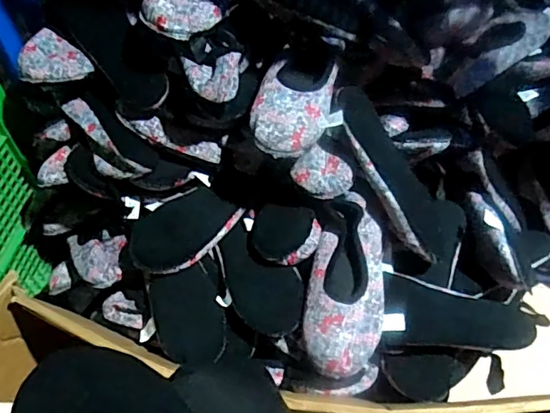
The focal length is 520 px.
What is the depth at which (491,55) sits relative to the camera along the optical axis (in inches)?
32.33

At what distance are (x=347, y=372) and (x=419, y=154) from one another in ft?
1.133

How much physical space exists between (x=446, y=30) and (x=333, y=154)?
295 mm

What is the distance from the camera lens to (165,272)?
71.9 cm

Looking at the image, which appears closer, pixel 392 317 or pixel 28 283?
pixel 392 317

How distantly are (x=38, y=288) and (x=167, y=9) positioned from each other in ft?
1.850

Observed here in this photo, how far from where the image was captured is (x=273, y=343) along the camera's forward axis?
693 millimetres

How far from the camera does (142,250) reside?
0.716 m

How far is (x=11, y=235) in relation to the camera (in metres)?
0.823

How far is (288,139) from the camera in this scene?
0.652 metres

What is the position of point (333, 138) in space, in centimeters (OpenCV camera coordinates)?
(8.3, -9.7, 73.8)

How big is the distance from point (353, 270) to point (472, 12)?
1.545 feet

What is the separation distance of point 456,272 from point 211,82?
0.444 metres

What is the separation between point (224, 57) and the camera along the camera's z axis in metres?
0.640

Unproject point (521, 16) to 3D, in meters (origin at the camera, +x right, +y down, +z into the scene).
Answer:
(0.425, -0.327, 0.894)

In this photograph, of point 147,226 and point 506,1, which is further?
point 506,1

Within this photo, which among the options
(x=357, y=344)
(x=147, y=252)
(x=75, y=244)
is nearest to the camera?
(x=357, y=344)

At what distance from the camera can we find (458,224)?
0.788 metres

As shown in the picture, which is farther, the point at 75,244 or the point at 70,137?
the point at 75,244

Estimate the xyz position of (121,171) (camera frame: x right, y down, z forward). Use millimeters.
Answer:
(-209, -47, 704)

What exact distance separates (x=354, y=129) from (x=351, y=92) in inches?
2.07

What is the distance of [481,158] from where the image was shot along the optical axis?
2.597 feet

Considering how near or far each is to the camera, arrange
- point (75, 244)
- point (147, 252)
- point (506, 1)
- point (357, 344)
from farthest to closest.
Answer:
point (506, 1), point (75, 244), point (147, 252), point (357, 344)
